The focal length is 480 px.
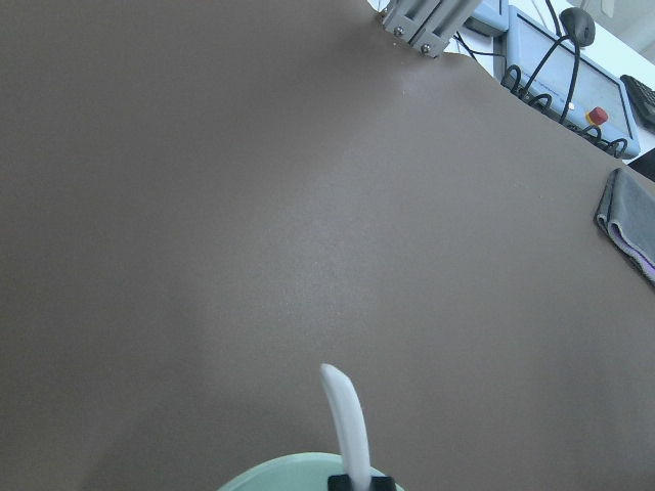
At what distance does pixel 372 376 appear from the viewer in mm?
290

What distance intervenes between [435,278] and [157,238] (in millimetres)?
198

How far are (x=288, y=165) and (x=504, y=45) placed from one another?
1.897 feet

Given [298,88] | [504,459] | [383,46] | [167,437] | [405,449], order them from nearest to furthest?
1. [167,437]
2. [405,449]
3. [504,459]
4. [298,88]
5. [383,46]

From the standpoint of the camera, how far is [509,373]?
0.345 meters

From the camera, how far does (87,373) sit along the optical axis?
22.0cm

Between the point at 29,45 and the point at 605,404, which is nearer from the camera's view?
the point at 29,45

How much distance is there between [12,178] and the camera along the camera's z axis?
0.800 feet

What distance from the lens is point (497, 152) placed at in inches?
18.55

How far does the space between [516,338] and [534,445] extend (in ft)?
0.254

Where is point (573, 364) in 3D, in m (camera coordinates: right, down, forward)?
(0.198, 0.094, 0.383)

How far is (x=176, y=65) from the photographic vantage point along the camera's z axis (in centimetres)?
32.9

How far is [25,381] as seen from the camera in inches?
8.19

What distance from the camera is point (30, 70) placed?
27.6cm

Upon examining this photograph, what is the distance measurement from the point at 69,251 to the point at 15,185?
44 mm

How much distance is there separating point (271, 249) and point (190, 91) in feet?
0.410

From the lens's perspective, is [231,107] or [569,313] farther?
[569,313]

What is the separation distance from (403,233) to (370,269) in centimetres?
4.9

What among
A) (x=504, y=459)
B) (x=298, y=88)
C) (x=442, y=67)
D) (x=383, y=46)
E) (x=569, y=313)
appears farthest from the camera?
(x=442, y=67)

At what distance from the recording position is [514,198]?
1.473 feet

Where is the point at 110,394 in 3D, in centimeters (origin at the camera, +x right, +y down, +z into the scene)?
(-10.1, 6.8, 22.1)

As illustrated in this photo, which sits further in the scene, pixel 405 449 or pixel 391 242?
pixel 391 242

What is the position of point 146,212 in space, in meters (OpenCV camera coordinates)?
(-0.103, -0.020, 0.270)
